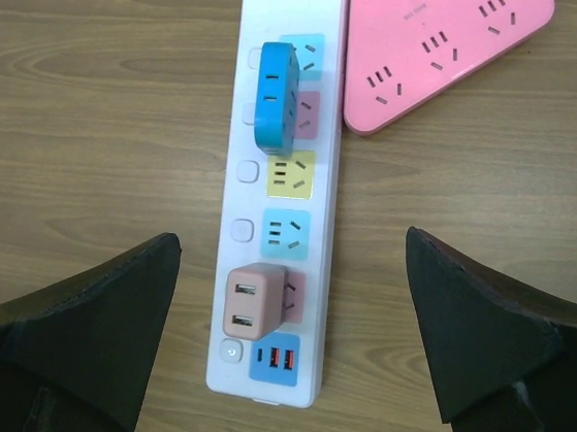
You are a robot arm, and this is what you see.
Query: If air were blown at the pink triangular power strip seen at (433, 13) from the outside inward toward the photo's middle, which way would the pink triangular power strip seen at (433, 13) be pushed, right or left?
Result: left
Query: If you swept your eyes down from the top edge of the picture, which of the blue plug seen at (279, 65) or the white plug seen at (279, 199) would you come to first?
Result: the blue plug
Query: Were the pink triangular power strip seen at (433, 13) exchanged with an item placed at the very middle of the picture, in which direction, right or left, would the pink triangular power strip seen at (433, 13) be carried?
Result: left
